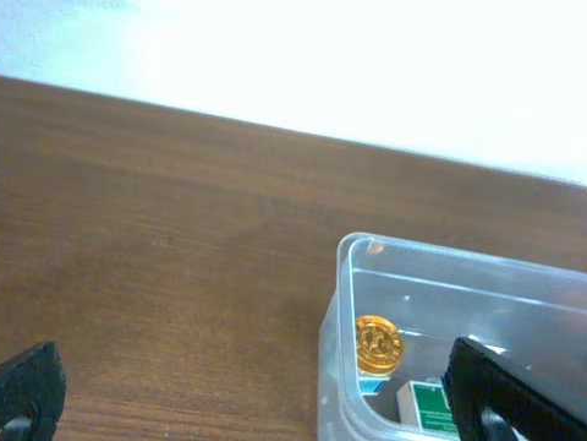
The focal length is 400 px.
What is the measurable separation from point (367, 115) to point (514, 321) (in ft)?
1.012

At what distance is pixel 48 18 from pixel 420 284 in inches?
20.11

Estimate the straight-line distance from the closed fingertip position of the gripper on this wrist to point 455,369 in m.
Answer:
0.047

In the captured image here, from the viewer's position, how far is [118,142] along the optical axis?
1.581 feet

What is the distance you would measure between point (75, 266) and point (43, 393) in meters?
0.288

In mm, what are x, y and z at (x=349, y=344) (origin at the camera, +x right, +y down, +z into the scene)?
(31, 70, 227)

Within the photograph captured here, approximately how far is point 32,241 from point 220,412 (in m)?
0.232

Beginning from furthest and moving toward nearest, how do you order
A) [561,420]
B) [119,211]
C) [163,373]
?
[119,211] > [163,373] > [561,420]

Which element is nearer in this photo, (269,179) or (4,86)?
(269,179)

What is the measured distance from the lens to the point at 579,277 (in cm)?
29.9

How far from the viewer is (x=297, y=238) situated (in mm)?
421

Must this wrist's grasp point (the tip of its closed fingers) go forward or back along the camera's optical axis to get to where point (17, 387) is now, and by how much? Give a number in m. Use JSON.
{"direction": "back", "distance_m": 0.022}

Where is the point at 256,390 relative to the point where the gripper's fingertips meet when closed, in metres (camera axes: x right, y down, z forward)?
(-0.019, 0.092, 0.197)

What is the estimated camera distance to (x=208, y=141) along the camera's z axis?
52.3 centimetres

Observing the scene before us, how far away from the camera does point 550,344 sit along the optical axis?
13.68 inches

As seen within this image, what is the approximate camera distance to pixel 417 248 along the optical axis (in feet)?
0.938

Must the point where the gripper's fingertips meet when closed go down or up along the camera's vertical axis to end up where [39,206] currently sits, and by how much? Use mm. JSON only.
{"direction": "up", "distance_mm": 48}

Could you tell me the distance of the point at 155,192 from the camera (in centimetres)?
42.7

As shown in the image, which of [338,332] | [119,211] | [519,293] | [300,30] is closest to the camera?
[338,332]

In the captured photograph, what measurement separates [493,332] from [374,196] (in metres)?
0.216

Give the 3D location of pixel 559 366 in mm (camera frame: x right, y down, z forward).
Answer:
(232, 128, 365)

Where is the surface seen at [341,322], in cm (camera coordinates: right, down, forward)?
(2.8, 6.1, 24.2)

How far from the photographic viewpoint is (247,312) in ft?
1.116

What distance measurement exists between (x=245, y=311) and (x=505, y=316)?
0.686 ft

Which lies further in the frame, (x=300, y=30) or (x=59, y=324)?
(x=300, y=30)

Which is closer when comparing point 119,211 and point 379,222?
point 119,211

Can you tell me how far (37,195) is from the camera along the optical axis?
388 millimetres
